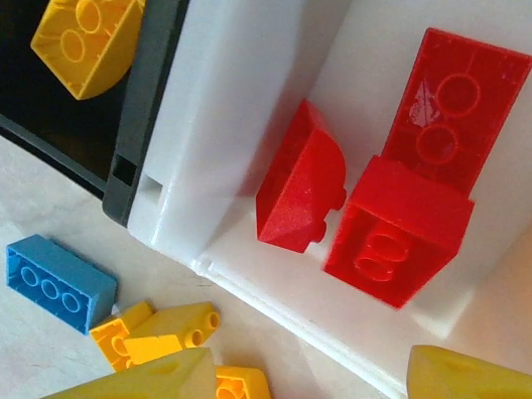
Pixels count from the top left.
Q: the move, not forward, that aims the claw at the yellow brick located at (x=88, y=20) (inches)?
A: Needs 3.6 inches left and 2.9 inches up to point at the yellow brick located at (x=88, y=20).
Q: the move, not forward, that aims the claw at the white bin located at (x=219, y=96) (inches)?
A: Needs 0.9 inches left and 2.2 inches up to point at the white bin located at (x=219, y=96).
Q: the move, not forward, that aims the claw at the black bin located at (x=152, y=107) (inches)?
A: Needs 1.5 inches left and 2.1 inches up to point at the black bin located at (x=152, y=107).
